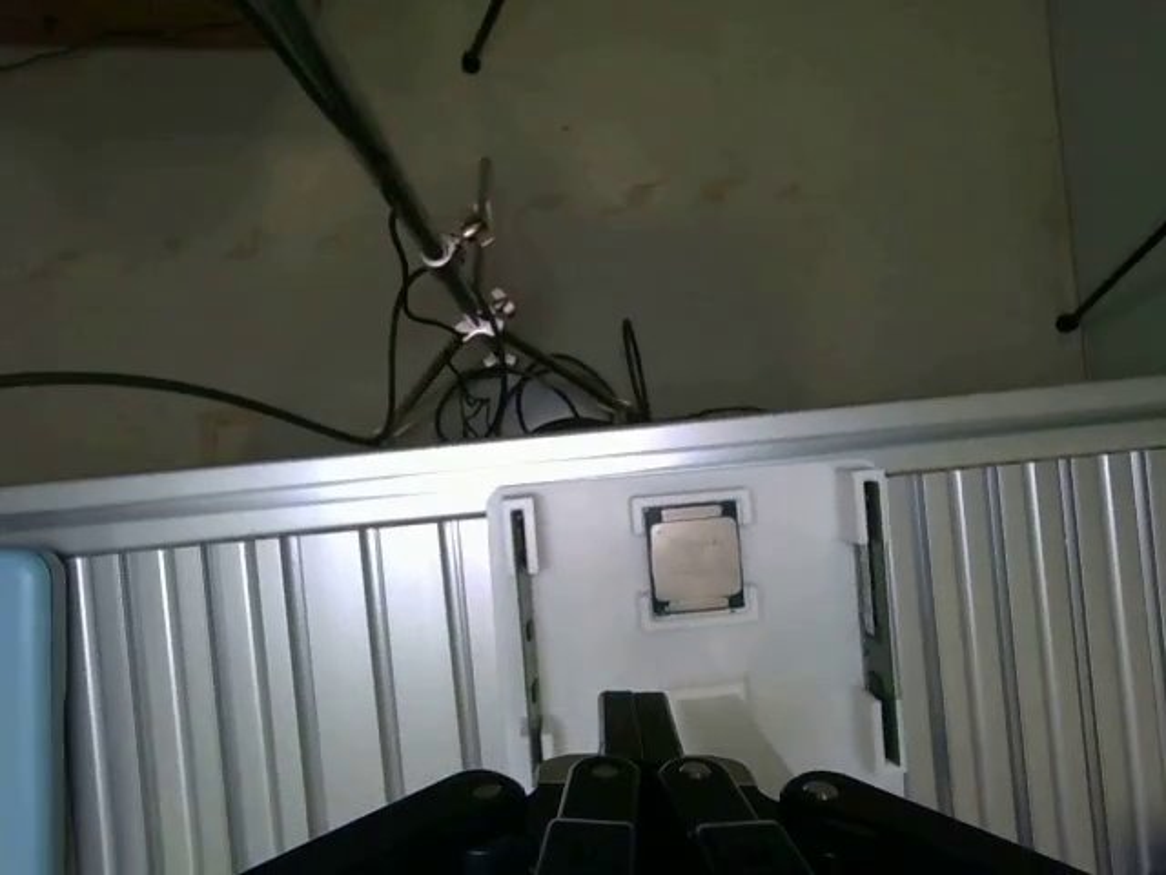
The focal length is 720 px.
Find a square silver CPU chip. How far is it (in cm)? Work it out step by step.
Location: (695, 538)
Endpoints: (690, 506), (698, 611)
Span in the image = sqrt((698 - 690)^2 + (611 - 506)^2) = 105 px
Real span ≈ 5.1 cm
Distance from the camera = focal length * real span / span in the image = 720 * 5.1 / 105 = 35.0 cm
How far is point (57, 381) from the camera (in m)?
0.43
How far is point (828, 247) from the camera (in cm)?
125.4
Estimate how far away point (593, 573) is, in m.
0.35
